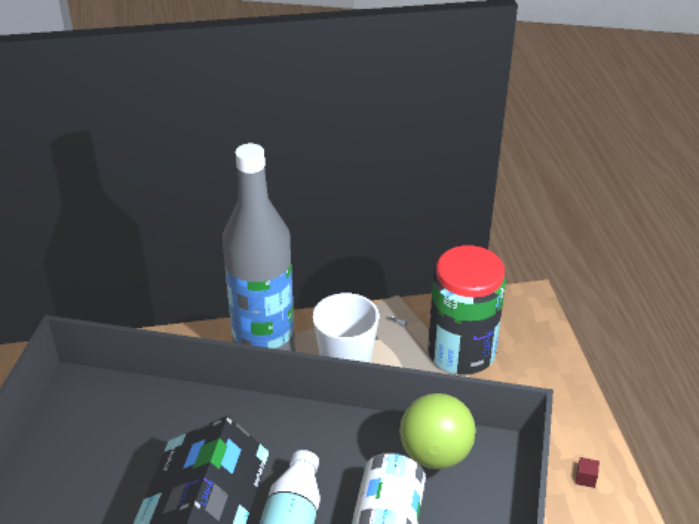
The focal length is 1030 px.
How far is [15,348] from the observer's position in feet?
4.23

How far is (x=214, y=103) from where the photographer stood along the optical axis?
144.6 centimetres

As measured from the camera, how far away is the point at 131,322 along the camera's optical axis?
1.69 m

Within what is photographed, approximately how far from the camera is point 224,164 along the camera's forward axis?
151.5 cm

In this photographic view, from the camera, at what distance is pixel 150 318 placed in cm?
168.7

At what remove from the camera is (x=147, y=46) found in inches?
54.08

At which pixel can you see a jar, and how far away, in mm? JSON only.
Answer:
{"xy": [466, 309], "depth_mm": 1176}

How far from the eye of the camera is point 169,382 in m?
1.24

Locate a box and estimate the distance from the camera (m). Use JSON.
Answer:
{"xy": [196, 506], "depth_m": 0.980}

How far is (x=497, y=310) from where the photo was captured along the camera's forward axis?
119.9 cm

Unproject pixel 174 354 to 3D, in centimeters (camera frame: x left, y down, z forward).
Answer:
(20.7, 10.9, 121.7)

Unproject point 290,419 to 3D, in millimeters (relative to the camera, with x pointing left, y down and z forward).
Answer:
(69, 184, 1199)

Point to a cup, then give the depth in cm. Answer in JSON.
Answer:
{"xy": [346, 322], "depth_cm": 124.1}
